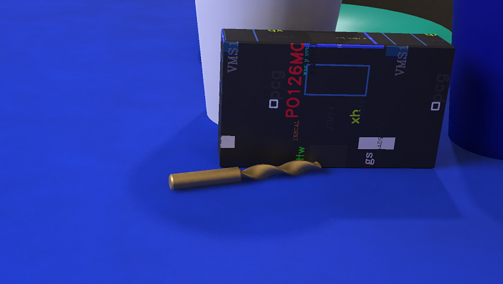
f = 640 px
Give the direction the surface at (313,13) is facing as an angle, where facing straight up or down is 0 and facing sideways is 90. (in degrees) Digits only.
83
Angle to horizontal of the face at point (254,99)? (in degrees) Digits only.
90
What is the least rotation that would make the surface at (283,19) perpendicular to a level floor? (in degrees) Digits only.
7
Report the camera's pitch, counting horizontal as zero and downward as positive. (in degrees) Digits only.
23
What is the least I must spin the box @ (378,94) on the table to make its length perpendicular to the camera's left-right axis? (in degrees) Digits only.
84
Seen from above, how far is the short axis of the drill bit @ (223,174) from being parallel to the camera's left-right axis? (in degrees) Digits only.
69
